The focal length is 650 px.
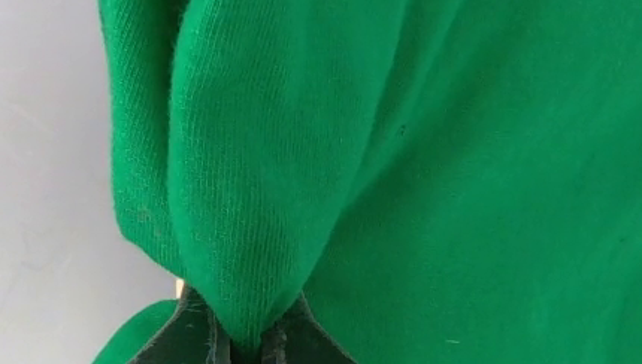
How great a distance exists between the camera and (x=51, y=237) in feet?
1.554

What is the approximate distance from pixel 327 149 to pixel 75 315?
446mm

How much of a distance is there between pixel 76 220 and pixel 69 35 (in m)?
0.142

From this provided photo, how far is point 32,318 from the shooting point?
46.8 centimetres

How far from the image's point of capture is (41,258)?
46.9 cm

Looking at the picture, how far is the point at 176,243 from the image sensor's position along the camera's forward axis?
104mm

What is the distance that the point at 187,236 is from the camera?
10.0 cm

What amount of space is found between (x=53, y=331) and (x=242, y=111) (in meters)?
0.451

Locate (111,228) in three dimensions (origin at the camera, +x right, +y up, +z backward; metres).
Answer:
(-0.172, -0.038, -0.512)

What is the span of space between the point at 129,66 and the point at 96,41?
42.7 cm

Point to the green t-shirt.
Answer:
(448,130)

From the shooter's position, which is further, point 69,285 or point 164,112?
point 69,285

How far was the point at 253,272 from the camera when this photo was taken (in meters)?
0.101

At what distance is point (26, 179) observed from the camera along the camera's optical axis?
0.455 meters

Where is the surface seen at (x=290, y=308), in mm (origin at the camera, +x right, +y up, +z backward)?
(-5, -21, -109)

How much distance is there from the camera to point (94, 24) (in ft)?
1.598

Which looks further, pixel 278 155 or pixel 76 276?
pixel 76 276
